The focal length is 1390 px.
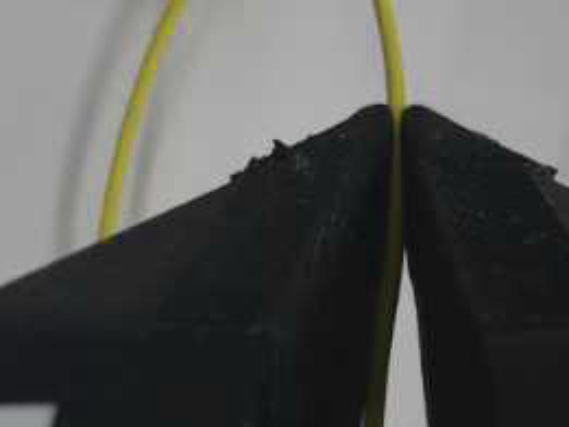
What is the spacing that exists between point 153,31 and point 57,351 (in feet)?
0.41

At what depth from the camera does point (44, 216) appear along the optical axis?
0.704ft

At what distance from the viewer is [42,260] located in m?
0.22

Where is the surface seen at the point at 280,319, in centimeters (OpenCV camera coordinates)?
(0.0, 0.6, 8.4)

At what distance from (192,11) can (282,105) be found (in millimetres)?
19

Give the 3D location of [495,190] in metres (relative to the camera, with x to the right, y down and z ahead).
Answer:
(0.018, -0.002, 0.119)

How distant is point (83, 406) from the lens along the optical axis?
0.07 metres

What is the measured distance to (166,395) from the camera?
0.245ft

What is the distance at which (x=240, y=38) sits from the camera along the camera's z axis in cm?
20.7

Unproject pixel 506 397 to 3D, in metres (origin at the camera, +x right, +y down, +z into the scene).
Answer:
(0.012, 0.010, 0.075)

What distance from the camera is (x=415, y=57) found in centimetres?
20.8

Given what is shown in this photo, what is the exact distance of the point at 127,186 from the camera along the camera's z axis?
8.37 inches

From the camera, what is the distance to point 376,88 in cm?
21.0

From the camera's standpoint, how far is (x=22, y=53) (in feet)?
0.68
